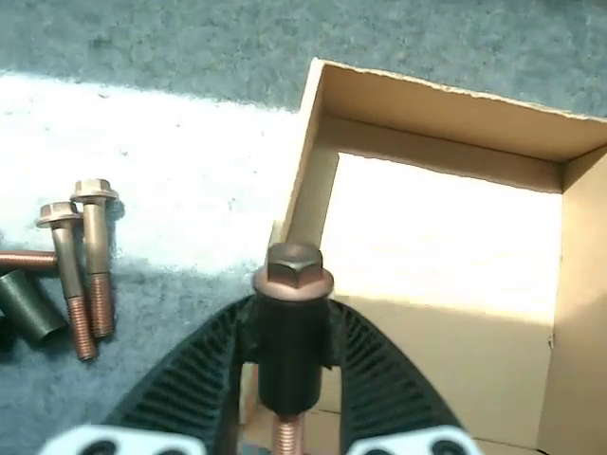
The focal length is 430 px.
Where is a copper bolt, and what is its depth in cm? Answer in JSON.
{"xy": [91, 191], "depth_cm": 20.0}
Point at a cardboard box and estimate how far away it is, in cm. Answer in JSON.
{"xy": [451, 204], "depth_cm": 22.5}
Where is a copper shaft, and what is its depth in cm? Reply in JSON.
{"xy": [287, 427], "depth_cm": 12.2}
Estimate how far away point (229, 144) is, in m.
0.23
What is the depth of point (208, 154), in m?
0.22
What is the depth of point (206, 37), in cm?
23.6
